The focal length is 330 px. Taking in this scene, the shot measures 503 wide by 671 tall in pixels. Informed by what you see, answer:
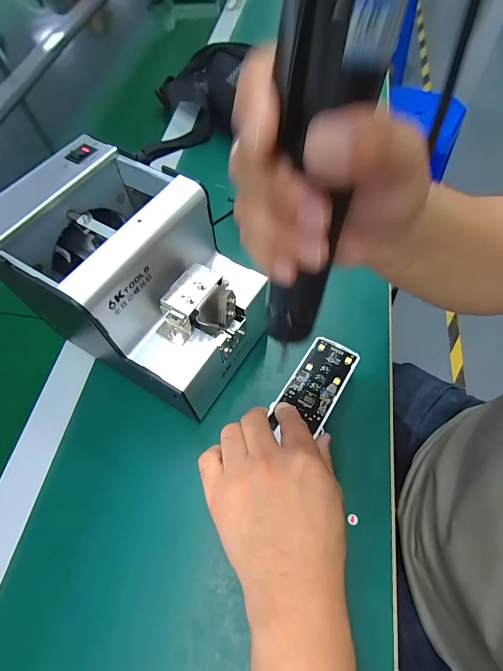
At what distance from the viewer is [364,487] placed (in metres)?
0.276

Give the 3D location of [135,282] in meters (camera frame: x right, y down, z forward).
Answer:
(-0.078, -0.034, 0.229)

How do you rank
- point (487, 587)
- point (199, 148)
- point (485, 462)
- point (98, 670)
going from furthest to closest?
point (199, 148) → point (485, 462) → point (487, 587) → point (98, 670)

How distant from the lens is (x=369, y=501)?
270 millimetres

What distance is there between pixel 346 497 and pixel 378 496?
0.090 ft

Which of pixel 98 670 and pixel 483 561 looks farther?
pixel 483 561

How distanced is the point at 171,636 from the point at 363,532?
0.162m

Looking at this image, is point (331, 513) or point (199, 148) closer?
point (331, 513)

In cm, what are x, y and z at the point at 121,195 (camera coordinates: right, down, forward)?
(-11.0, -11.7, 29.5)

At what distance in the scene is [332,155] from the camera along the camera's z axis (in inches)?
4.91

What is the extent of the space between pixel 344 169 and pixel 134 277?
0.150 meters

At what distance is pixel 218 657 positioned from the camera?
218 millimetres

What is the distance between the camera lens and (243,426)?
233mm

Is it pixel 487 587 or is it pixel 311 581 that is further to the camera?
pixel 487 587

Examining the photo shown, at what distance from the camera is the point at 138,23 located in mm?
815

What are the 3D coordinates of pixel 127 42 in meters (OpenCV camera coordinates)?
(-0.297, -0.698, 0.863)

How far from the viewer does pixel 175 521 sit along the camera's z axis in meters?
0.267

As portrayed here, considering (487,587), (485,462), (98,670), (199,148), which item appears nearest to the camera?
(98,670)

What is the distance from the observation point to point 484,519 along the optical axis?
277mm

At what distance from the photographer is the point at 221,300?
26.7 cm

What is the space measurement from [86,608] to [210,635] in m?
0.101

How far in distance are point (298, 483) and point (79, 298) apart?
0.167 metres
